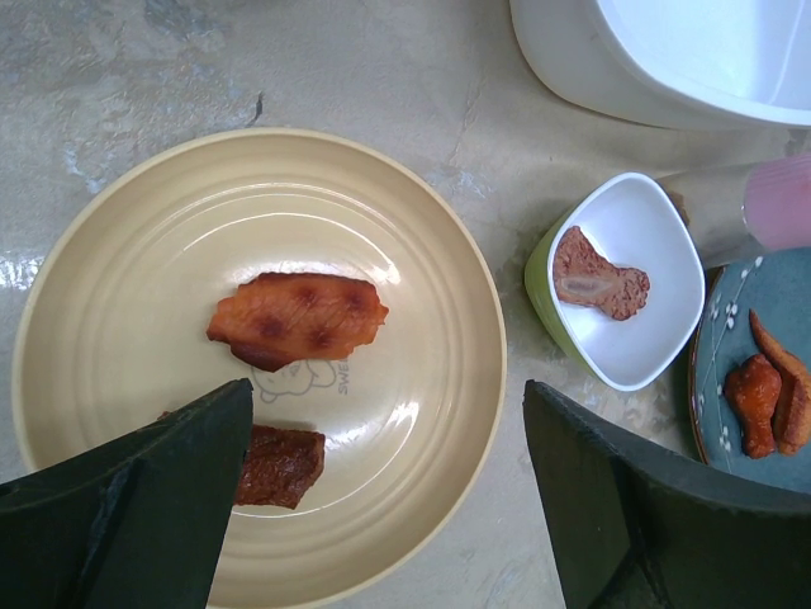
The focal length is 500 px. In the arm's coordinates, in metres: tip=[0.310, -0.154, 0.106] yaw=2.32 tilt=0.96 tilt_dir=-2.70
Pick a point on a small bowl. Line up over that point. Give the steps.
Small bowl: at (629, 218)
Spot straight below the gripper: (315, 370)
Offset right in the picture ≈ 0.176 m
Offset up in the picture ≈ 0.085 m
Picture right, in the arm's axes = (cos(yaw), sin(yaw)) = (cos(2.32), sin(2.32)) = (-0.681, 0.732)
Picture up, in the arm's axes = (-sin(yaw), cos(yaw)) = (-0.732, -0.681)
Move = offset right × picture right + offset up × picture up = 0.176 × (-0.681, 0.732) + 0.085 × (-0.732, -0.681) = (-0.182, 0.071) m
Target = tip + move = (0.310, -0.154) + (-0.182, 0.071) = (0.128, -0.083) m
Distance to move = √((-0.182)² + 0.071²) = 0.195 m
Lined up already (within 0.02 m)? 0.195 ≥ 0.02, so no
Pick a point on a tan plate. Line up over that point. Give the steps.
Tan plate: at (226, 208)
Spot straight below the gripper: (315, 370)
Offset right in the picture ≈ -0.041 m
Offset up in the picture ≈ 0.072 m
Picture right, in the arm's axes = (cos(yaw), sin(yaw)) = (cos(2.32), sin(2.32)) = (-0.681, 0.732)
Picture up, in the arm's axes = (-sin(yaw), cos(yaw)) = (-0.732, -0.681)
Move = offset right × picture right + offset up × picture up = -0.041 × (-0.681, 0.732) + 0.072 × (-0.732, -0.681) = (-0.025, -0.079) m
Target = tip + move = (0.310, -0.154) + (-0.025, -0.079) = (0.285, -0.233) m
Distance to move = √((-0.025)² + (-0.079)²) = 0.083 m
Lined up already (within 0.02 m)? 0.083 ≥ 0.02, so no
